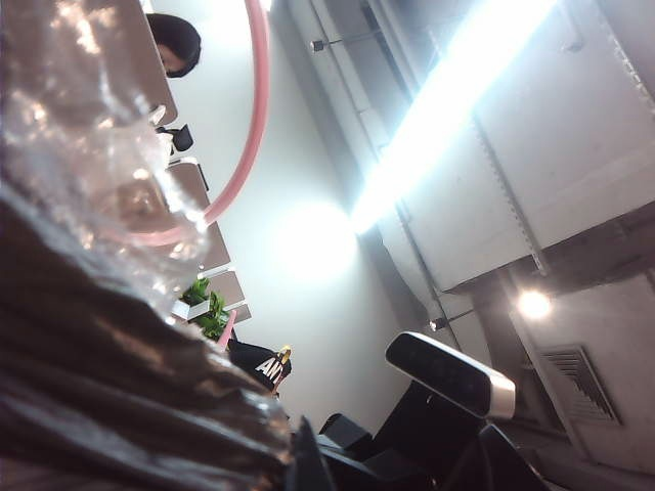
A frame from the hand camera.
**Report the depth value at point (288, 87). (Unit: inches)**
215.6

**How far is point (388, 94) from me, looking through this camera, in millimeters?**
4845

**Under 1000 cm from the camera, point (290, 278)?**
yes

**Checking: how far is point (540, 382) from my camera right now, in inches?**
166.0

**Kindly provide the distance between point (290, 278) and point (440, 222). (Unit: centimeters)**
184.2

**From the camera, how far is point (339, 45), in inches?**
191.5

